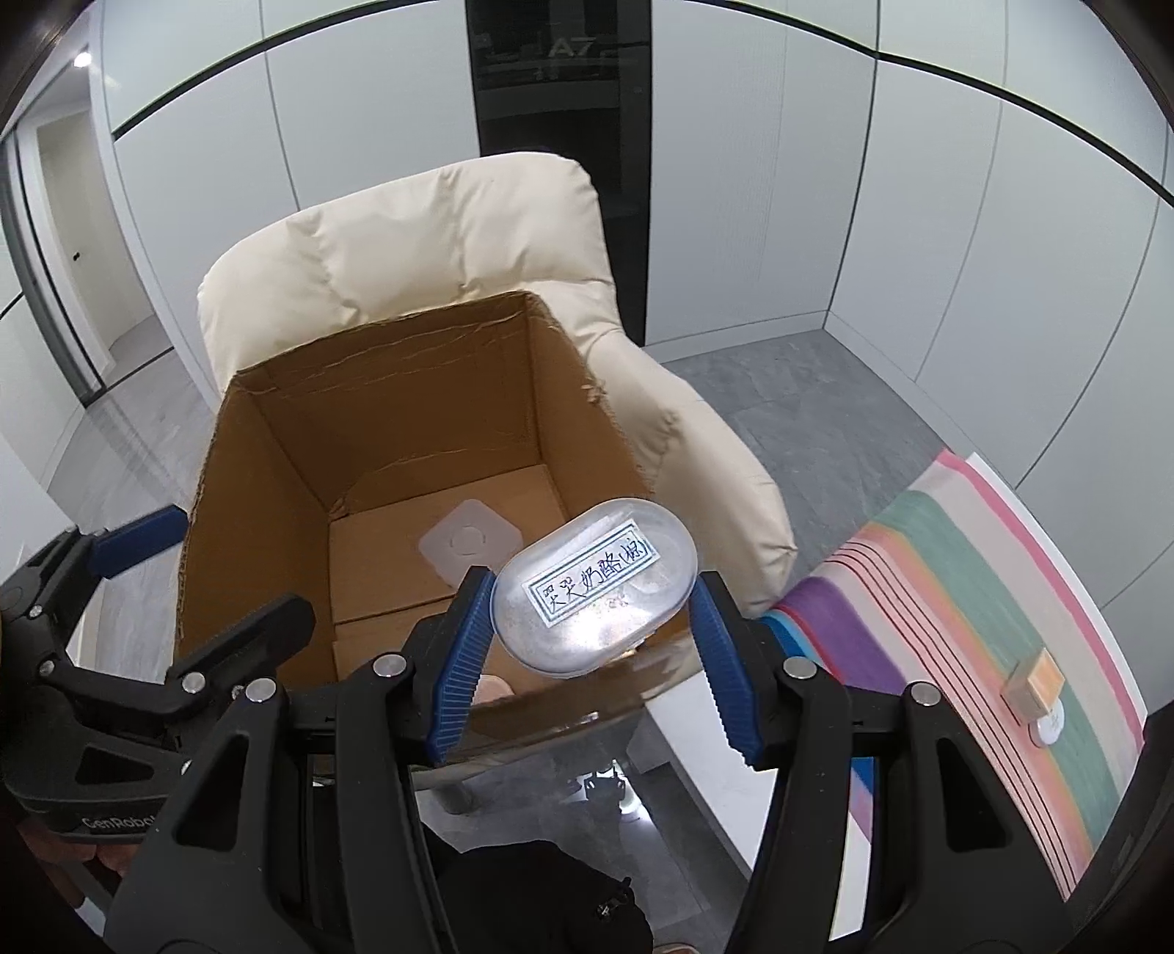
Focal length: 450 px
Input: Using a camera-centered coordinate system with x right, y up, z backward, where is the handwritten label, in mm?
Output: [10, -23, -115]
